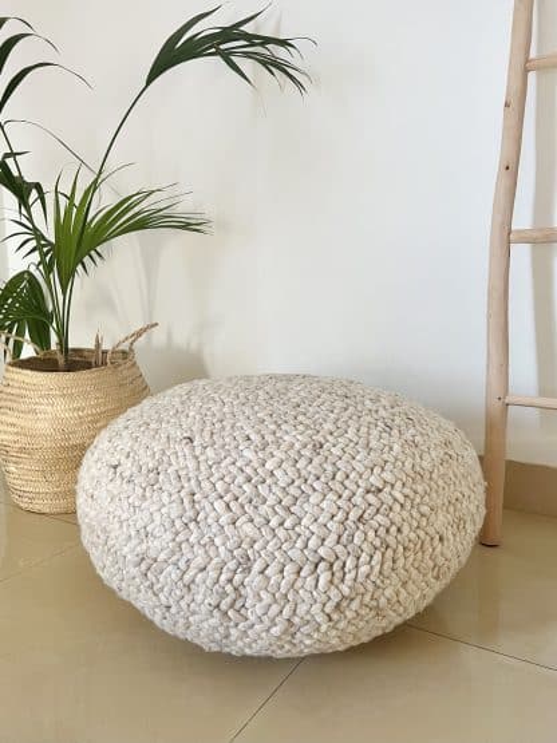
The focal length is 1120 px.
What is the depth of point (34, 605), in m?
1.93
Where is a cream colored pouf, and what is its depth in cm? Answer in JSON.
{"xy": [279, 512], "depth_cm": 164.3}
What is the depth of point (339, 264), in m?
2.34
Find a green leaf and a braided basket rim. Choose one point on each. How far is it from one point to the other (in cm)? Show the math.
Green leaf: at (229, 50), depth: about 220.9 cm
Braided basket rim: at (74, 354), depth: about 245.1 cm
Gap in the image plane: about 69.2 cm
Depth gap = 245.1 - 220.9 = 24.2 cm
Distance = sqrt(gap in the image plane^2 + depth gap^2) = sqrt(69.2^2 + 24.2^2) = 73.3 cm
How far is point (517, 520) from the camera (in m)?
2.23
